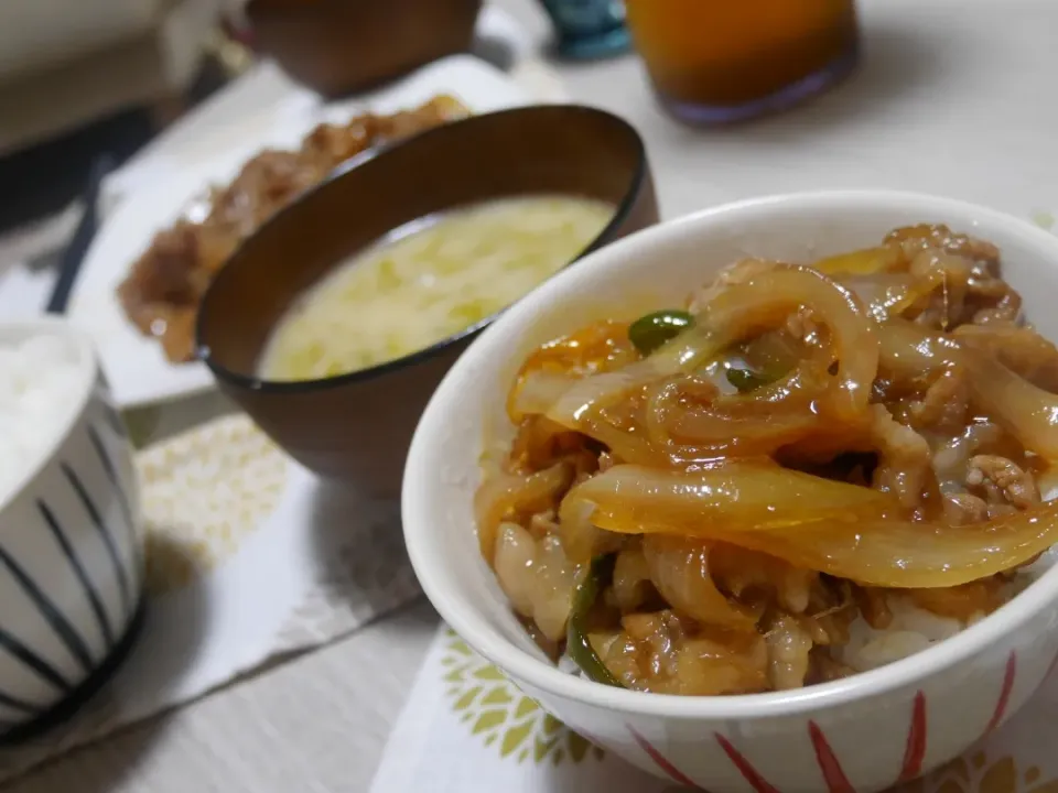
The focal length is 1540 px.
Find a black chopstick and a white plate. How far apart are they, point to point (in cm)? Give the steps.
Black chopstick: pixel (79, 238), depth ≈ 56.0 cm
White plate: pixel (214, 164), depth ≈ 54.7 cm
Offset across the image ≈ 5.7 cm
Depth offset = 56.0 - 54.7 = 1.3 cm
Straight-line distance = √(offset across the image² + depth offset²) = √(5.7² + 1.3²) = 5.8 cm
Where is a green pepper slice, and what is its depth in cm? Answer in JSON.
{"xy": [580, 617], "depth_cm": 27.1}
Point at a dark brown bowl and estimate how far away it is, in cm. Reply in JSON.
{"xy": [359, 218], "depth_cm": 41.3}
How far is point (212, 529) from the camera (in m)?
0.397
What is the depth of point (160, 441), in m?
0.440
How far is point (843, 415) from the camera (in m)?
0.262
